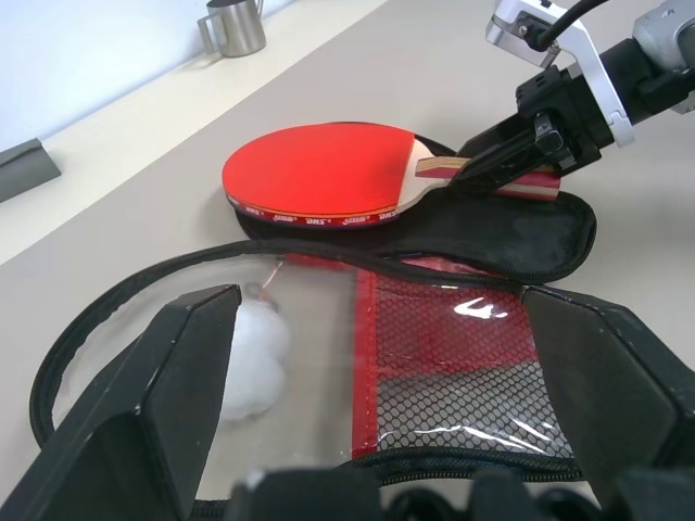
[request] What's the depth of the spot at pixel (554, 33) in this frame? Report lengths in centimetres.
[reply] 21.2
[request] How far is the spot at pixel (534, 266) from the spot at pixel (355, 420)? Report lengths in centimetres.
[reply] 13.3
[request] Please report the distance between the lens and the spot at pixel (118, 384). Report lengths in centimetres.
[reply] 6.1
[request] please estimate depth for the spot at pixel (324, 428)
Report lengths in centimetres.
[reply] 20.6
[request] Estimate the camera's range to the spot at pixel (355, 420). Report lengths in centimetres.
[reply] 17.7
